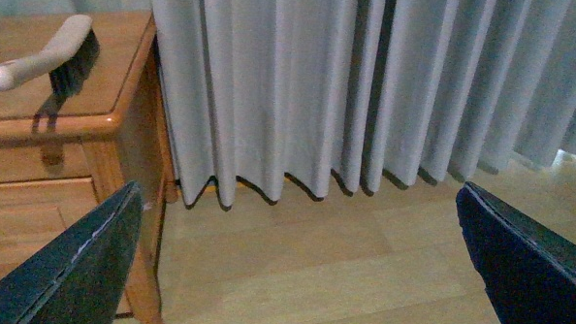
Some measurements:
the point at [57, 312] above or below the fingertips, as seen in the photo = below
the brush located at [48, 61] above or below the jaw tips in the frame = above
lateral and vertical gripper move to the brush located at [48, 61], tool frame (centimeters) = 24.6 to the left, then 9.4 down
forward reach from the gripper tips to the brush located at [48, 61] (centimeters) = 30.9
